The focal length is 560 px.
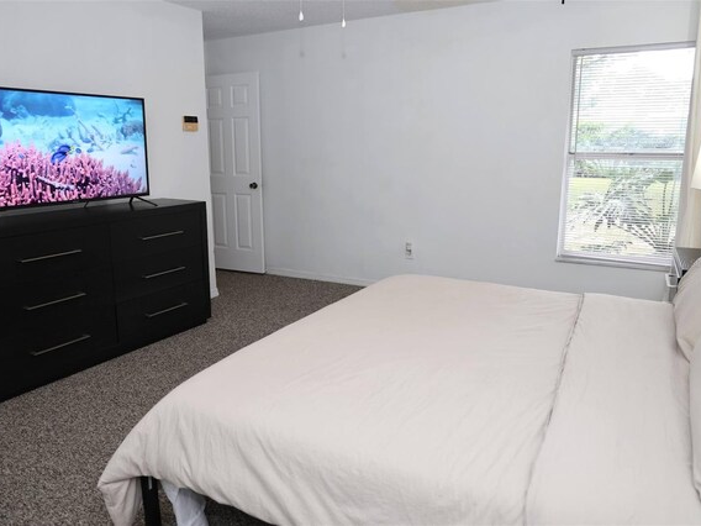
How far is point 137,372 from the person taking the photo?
3263 mm

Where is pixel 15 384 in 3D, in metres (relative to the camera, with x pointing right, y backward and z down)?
(-1.76, -2.91, 0.64)

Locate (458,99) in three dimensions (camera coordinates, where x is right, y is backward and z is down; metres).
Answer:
(0.87, -4.53, -1.32)

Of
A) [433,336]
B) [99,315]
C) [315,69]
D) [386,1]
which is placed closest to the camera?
[433,336]

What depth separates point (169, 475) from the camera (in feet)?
5.40

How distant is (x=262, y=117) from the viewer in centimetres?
543

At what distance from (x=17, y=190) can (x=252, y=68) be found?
9.55 ft

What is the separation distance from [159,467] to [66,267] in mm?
1882

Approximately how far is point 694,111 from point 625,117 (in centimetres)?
48

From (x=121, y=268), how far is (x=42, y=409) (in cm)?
97

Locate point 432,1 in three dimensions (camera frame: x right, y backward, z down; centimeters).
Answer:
(62, -428, -198)

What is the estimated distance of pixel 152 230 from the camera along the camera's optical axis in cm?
362

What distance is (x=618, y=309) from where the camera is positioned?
2430 millimetres

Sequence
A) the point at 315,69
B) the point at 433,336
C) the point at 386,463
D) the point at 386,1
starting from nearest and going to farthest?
the point at 386,463 < the point at 433,336 < the point at 386,1 < the point at 315,69

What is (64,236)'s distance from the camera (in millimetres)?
3094

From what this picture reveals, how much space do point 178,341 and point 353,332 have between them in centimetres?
200

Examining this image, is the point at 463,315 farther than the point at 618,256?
No

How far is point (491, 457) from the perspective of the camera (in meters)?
1.34

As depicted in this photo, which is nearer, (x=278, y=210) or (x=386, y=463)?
(x=386, y=463)

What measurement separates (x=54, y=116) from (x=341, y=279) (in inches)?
113

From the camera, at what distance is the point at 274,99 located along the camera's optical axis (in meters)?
5.34

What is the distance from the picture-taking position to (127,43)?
12.7ft

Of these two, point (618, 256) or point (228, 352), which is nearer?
point (228, 352)
